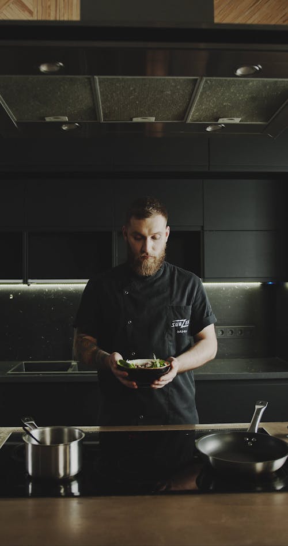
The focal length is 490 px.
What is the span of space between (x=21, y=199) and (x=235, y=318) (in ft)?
5.78

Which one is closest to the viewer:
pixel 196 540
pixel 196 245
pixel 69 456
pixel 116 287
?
pixel 196 540

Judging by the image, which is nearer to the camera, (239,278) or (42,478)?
(42,478)

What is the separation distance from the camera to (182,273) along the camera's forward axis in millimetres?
2236

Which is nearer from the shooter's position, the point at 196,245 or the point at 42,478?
the point at 42,478

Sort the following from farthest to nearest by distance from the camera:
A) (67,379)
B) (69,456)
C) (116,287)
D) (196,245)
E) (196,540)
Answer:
(196,245), (67,379), (116,287), (69,456), (196,540)

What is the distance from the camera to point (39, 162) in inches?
126

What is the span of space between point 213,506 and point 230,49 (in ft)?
3.31

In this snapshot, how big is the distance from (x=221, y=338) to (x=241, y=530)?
2.63 meters

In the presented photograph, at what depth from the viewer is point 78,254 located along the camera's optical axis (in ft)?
11.9

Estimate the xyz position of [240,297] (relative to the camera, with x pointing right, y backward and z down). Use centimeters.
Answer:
(72, -363, 18)

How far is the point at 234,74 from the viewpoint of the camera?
116 centimetres

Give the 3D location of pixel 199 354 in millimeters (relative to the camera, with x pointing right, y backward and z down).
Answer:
(231, -2023, 338)

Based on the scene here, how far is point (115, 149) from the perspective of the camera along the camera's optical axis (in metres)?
3.24

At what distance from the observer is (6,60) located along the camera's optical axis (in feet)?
3.56

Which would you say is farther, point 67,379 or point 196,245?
point 196,245

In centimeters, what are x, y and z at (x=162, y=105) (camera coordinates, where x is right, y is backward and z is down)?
(5, -135, -46)

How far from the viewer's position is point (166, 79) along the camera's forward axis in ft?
3.92

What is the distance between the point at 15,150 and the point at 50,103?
2.00 meters

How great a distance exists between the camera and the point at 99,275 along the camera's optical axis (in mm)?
2225

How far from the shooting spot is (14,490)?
116 centimetres

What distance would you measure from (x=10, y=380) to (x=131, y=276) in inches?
48.3

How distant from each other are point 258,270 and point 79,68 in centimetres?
250
